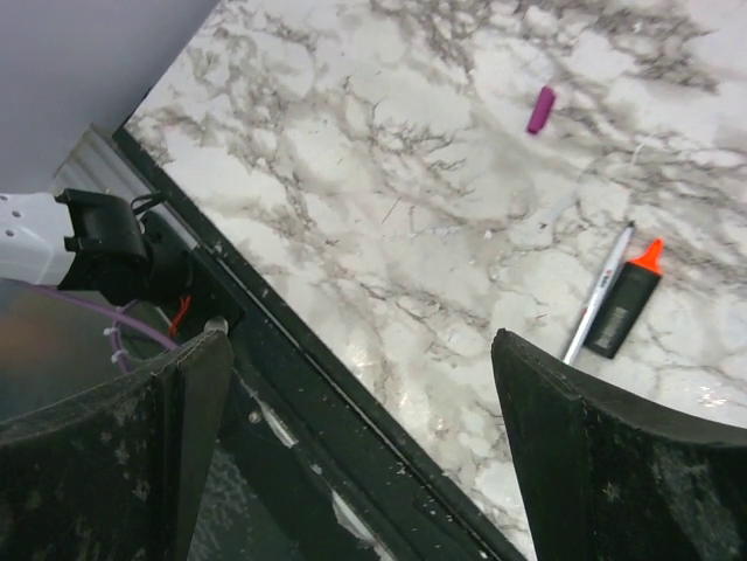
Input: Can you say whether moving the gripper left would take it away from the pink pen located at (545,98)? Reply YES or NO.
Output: YES
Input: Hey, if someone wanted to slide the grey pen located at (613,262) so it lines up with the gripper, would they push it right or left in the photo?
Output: Left
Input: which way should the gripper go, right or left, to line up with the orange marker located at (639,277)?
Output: Right
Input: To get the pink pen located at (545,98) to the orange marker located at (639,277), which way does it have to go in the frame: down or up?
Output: Down
